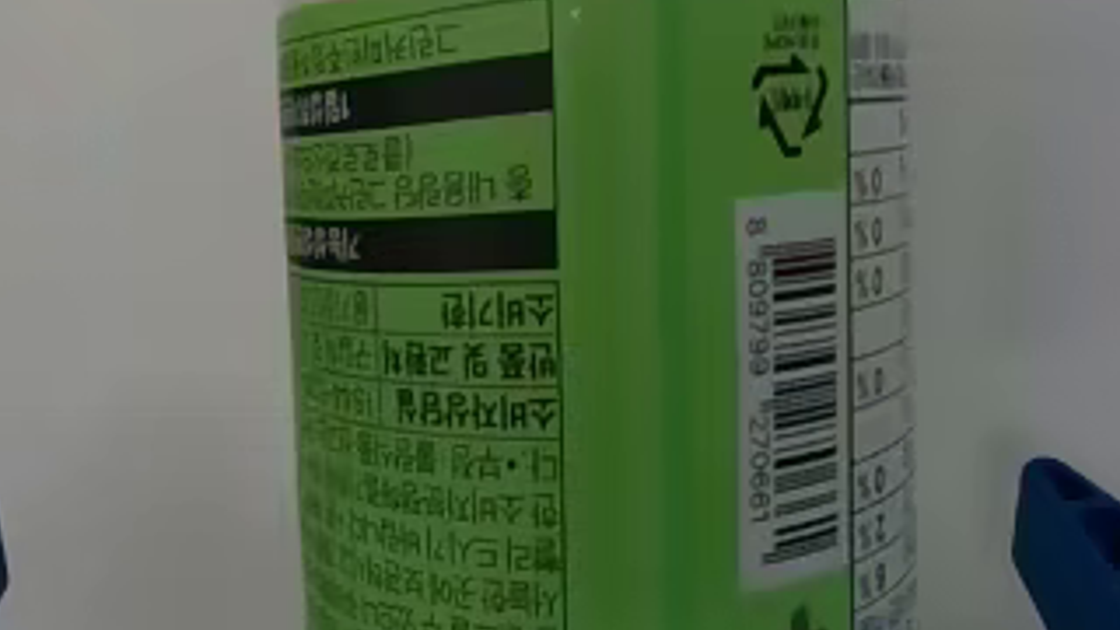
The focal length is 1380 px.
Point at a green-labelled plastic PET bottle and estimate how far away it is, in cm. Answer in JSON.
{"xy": [603, 572], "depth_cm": 11.5}
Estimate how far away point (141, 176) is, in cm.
21.3
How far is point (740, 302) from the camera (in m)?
0.12
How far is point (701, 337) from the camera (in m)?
0.12
